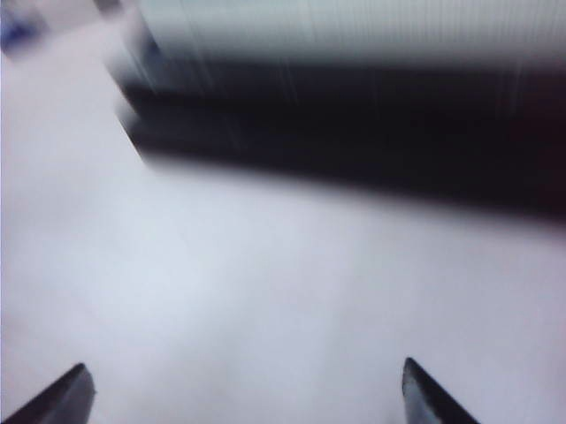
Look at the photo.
farther from camera: the spot at <153, 200> or the spot at <98, 102>?

spot at <98, 102>

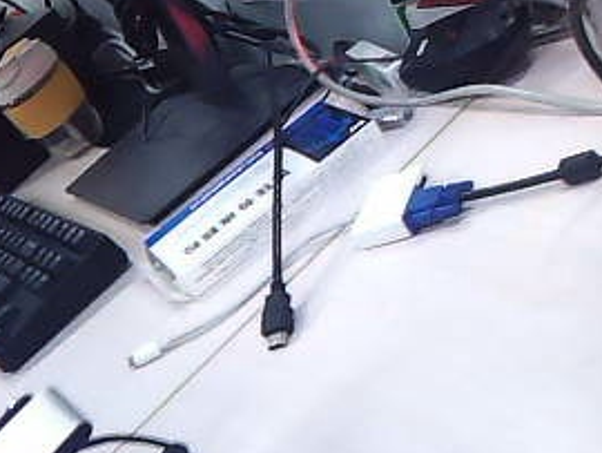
farther from camera: the spot at <447, 199> or the spot at <313, 208>?

spot at <313, 208>

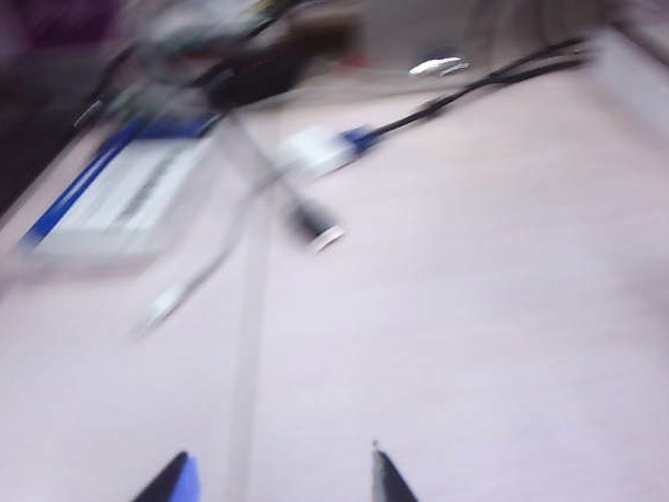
farther from camera: the spot at <13, 369> or the spot at <70, 461>?

spot at <13, 369>

